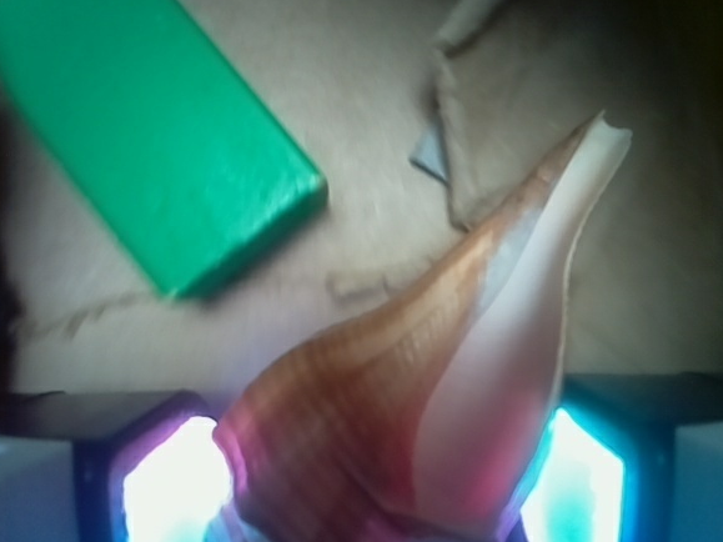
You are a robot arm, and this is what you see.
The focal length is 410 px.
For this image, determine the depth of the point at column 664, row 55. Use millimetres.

75 mm

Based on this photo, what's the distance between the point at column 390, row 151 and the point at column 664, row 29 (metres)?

0.060 m

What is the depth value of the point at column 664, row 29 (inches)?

2.9 in

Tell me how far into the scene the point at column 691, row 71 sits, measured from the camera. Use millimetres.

74 mm

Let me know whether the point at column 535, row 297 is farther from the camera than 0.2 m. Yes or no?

No

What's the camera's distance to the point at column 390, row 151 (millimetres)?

73 mm

